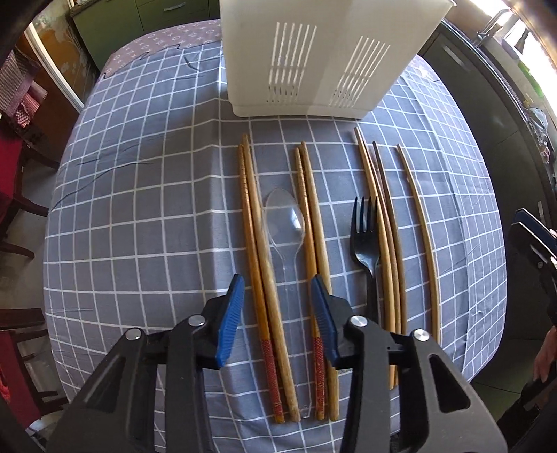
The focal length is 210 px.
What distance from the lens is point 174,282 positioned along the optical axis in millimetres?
138

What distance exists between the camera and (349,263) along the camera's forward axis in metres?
0.155

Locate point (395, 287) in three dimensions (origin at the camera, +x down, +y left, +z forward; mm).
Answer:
(48, -97, 151)

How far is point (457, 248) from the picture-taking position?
0.560 ft

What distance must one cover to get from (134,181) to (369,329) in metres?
0.190

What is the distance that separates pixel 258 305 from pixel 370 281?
0.282ft

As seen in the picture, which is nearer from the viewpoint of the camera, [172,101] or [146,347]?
[146,347]

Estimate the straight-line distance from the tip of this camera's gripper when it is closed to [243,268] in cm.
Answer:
2.8

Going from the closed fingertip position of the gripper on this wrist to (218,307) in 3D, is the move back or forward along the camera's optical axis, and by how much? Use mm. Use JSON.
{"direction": "back", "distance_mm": 43}

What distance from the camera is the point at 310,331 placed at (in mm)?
142

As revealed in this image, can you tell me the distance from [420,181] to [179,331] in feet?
0.762

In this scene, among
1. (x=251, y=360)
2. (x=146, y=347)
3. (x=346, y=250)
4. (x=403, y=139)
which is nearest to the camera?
(x=146, y=347)

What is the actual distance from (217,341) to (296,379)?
103 mm

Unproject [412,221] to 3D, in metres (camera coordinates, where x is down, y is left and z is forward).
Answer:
(-0.006, -0.125, 0.169)

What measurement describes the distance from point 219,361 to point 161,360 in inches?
0.96

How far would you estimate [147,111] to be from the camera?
6.45 inches

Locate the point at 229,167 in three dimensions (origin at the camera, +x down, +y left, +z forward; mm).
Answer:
(-47, 37, 159)

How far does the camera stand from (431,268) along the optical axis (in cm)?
15.8

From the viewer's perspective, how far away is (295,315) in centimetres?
14.3

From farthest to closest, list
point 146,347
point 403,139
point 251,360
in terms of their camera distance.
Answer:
point 403,139 > point 251,360 > point 146,347

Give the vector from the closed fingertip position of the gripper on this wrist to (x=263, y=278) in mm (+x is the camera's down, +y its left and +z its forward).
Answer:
(-1, 9, 12)

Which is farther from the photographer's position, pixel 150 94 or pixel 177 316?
pixel 150 94

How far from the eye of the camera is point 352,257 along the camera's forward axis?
0.510ft

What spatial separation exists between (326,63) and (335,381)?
0.763 ft

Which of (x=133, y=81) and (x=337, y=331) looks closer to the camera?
(x=337, y=331)

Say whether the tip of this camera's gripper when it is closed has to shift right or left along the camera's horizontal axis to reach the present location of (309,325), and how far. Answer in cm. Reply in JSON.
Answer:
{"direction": "right", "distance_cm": 2.4}

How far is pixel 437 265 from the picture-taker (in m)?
0.164
